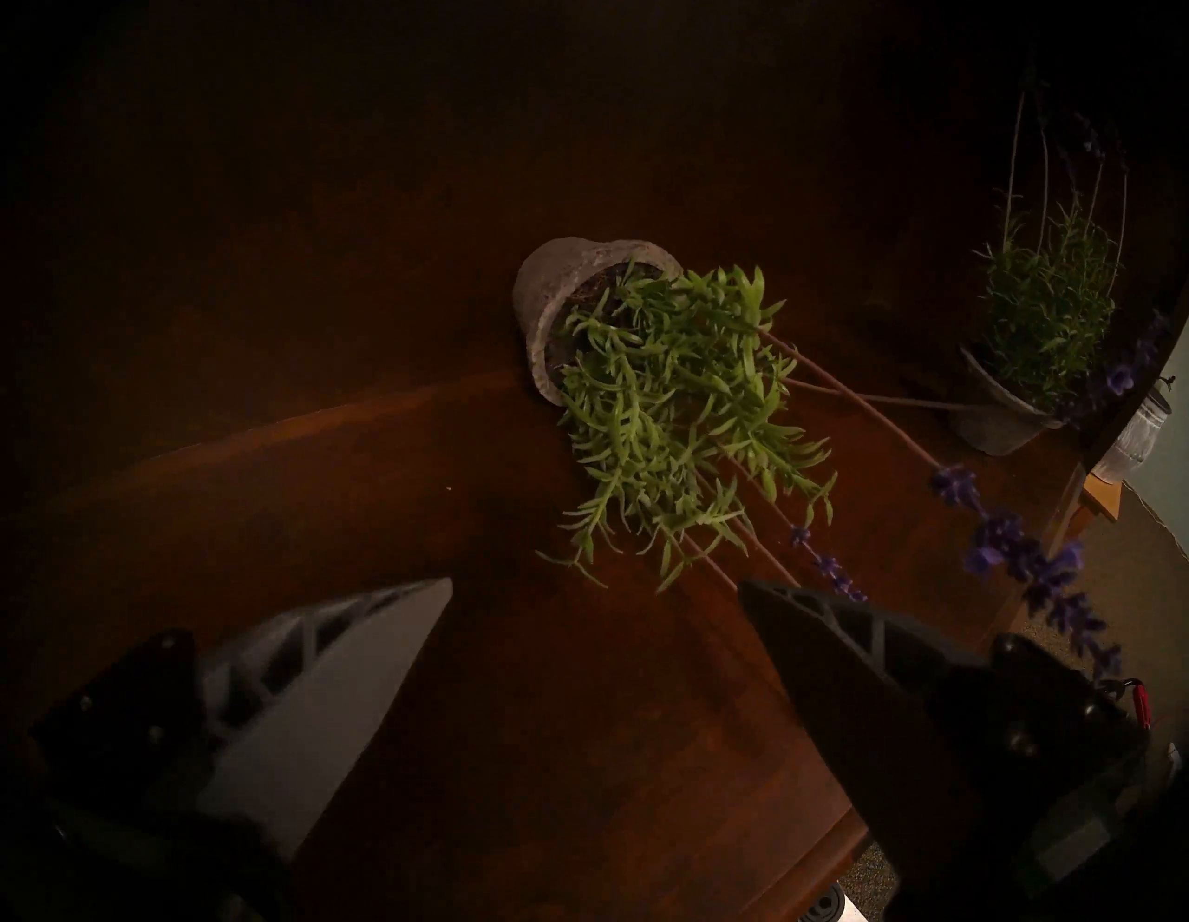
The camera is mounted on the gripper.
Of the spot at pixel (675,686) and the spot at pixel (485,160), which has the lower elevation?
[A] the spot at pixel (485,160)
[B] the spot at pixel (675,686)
B
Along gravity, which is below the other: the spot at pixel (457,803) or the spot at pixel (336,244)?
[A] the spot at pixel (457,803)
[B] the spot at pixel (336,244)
A
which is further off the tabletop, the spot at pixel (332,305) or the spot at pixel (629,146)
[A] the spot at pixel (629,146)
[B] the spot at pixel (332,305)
A
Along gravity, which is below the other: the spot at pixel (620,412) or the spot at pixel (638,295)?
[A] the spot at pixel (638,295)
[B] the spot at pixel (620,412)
B
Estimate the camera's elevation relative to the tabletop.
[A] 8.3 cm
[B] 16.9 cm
B
